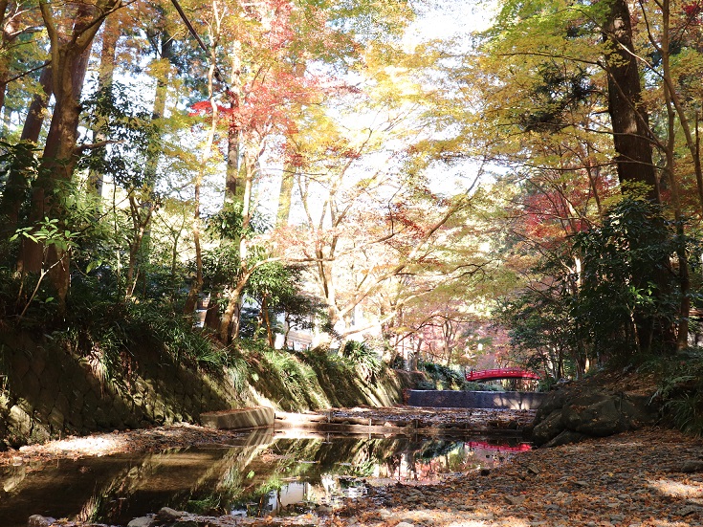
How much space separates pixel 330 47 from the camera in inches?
425

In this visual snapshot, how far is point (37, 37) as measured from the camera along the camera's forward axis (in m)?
10.1

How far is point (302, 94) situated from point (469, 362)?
67.3 feet

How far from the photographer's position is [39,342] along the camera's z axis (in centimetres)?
600

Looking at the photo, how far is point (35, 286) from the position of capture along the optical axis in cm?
598

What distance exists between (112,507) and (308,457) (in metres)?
3.05

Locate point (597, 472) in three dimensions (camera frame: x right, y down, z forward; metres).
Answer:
(1.98, 1.68, 4.45)

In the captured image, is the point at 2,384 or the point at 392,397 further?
the point at 392,397

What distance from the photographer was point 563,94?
9925 millimetres

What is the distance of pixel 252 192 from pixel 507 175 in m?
10.8

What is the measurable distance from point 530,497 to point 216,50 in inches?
346

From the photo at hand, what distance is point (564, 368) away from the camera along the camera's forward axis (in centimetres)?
2192

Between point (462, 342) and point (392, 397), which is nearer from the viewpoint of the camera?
point (392, 397)

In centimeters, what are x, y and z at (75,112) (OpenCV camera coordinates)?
(-330, -180, 690)

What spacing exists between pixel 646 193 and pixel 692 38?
3282mm

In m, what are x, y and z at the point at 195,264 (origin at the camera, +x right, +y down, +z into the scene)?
(-2.87, 0.02, 10.53)

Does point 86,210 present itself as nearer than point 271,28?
Yes

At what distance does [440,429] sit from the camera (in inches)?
392

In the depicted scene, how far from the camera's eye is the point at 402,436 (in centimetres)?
927

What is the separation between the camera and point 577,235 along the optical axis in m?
8.83

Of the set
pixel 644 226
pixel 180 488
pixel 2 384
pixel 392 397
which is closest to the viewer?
pixel 180 488

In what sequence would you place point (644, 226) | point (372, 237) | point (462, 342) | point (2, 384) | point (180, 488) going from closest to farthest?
point (180, 488) < point (2, 384) < point (644, 226) < point (372, 237) < point (462, 342)

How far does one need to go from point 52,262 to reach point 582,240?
739 cm
